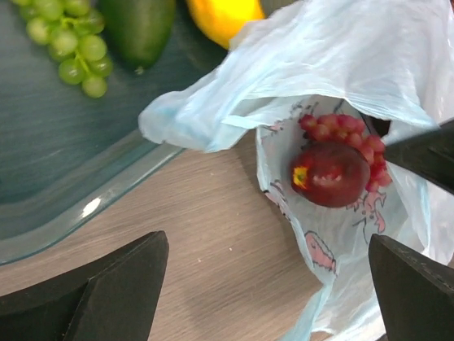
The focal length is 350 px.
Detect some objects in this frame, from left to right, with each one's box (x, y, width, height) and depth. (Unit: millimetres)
green grape bunch: [11, 0, 102, 98], 264 mm
green avocado: [97, 0, 79, 73], 278 mm
red apple: [290, 142, 80, 66], 359 mm
red grape bunch: [299, 114, 93, 78], 401 mm

